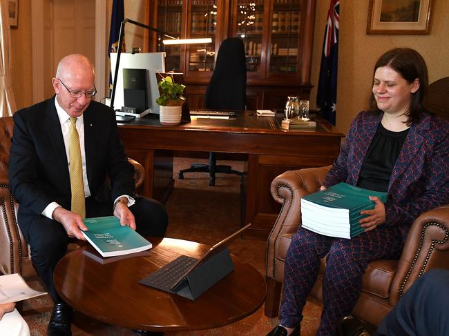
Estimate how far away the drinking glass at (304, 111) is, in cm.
312.7
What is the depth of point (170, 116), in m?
3.02
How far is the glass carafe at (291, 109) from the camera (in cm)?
303.7
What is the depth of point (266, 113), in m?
3.78
